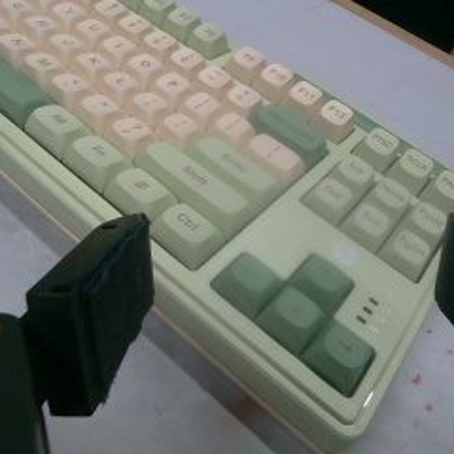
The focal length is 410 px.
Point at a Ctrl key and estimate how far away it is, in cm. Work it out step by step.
Location: (188, 237)
Endpoints: (163, 212), (209, 258)
Span in the image = √((209 - 163)² + (258 - 212)²) = 65 px
Physical span ≈ 2.3 cm
Distance = focal length × physical span / span in the image = 410 × 2.3 / 65 = 14.5 cm
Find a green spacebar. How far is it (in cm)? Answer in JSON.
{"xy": [2, 86], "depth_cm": 16.7}
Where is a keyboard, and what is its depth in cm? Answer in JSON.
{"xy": [137, 116], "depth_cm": 17.9}
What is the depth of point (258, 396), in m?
0.133
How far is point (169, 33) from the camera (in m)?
0.228
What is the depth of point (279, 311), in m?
0.130
